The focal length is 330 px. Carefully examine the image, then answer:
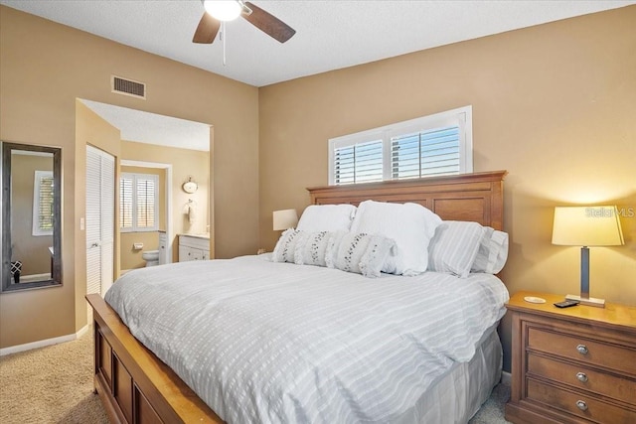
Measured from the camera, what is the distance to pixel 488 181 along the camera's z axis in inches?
94.8

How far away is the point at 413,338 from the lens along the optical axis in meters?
1.34

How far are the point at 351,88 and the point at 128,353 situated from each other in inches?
120

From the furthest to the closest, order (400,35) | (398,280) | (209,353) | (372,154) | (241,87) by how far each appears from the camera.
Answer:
(241,87) → (372,154) → (400,35) → (398,280) → (209,353)

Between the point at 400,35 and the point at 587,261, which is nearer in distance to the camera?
the point at 587,261

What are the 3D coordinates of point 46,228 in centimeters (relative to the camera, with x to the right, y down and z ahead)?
(-248, 15, 299)

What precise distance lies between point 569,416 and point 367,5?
2901 millimetres

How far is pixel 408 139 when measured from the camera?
9.83 feet

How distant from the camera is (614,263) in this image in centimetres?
205

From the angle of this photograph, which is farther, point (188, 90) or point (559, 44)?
point (188, 90)

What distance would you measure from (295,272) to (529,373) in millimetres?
1481

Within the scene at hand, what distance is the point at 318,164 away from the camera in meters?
3.76

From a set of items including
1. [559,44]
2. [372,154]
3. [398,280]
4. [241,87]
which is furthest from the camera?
[241,87]

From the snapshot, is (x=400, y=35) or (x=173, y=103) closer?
(x=400, y=35)

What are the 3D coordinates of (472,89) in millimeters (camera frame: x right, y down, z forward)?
(1243, -983, 2631)

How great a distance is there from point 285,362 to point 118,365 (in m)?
1.33

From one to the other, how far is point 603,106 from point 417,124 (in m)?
1.26

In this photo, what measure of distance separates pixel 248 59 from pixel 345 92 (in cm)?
109

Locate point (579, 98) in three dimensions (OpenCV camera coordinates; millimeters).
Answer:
(1738, -752, 2172)

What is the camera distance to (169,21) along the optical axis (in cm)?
282

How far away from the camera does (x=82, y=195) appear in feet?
11.0

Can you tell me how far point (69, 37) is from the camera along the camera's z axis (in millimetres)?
3035

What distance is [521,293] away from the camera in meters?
2.24
